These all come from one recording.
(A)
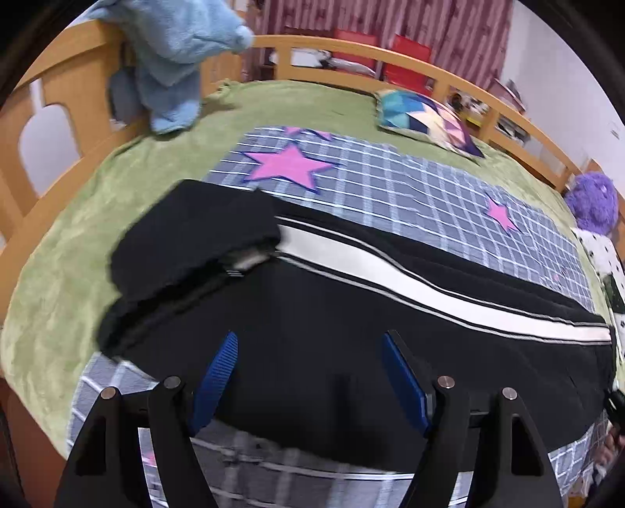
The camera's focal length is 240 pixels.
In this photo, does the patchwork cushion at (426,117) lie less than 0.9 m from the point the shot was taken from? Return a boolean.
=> True
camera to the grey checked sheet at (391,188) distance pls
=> 0.382 m
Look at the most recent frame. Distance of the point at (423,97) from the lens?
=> 0.616 m
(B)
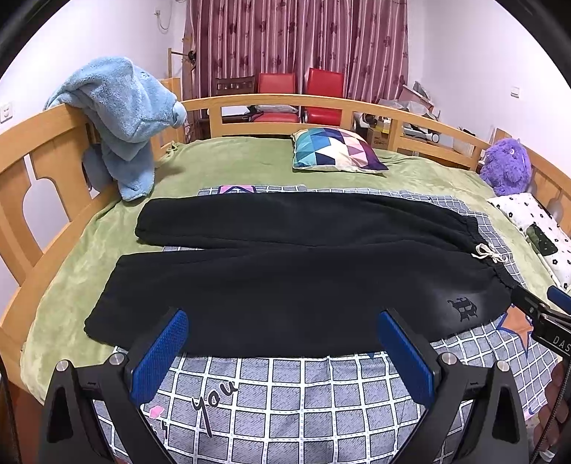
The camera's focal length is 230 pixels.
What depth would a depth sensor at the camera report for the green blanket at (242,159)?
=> 0.887 m
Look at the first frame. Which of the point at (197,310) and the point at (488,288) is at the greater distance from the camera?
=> The point at (488,288)
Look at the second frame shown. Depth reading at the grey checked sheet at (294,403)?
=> 0.227 m
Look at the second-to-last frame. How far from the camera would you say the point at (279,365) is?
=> 0.189 m
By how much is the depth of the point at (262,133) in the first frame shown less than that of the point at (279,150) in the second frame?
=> 0.492 m
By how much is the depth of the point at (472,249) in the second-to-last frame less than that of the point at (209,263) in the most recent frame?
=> 0.075 m
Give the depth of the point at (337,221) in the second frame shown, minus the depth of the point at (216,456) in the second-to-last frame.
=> 0.400 m
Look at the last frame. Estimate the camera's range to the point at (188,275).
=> 0.373 m
